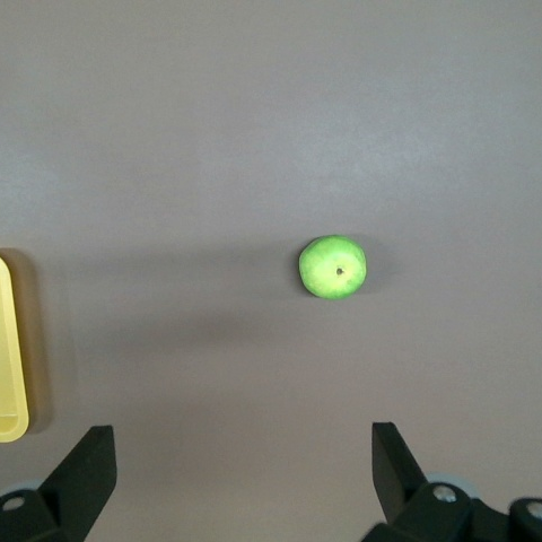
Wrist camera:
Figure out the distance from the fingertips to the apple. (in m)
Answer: approx. 0.342 m
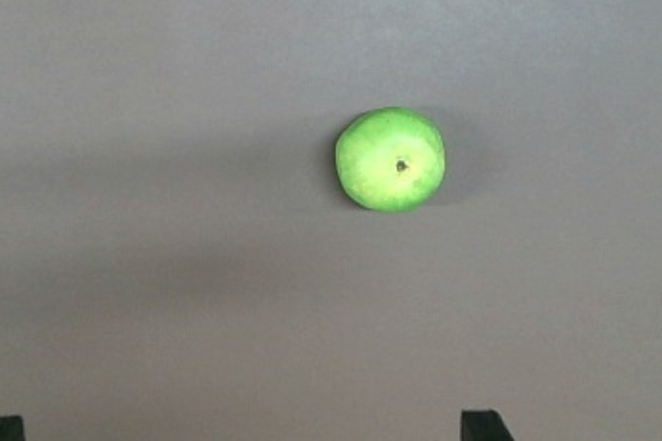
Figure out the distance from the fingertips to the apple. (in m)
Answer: approx. 0.361 m
